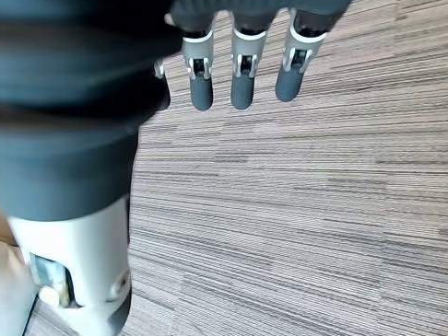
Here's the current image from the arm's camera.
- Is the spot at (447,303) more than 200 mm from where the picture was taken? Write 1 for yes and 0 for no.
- 1
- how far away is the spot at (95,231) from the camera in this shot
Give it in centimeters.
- The spot at (95,231) sits about 6.9 cm away.
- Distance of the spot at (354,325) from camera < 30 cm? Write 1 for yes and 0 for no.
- 0
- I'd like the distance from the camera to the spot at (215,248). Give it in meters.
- About 0.731 m.
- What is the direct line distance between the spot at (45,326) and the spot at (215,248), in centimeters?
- Approximately 68.6 cm.
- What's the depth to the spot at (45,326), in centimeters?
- It's roughly 91.9 cm from the lens.
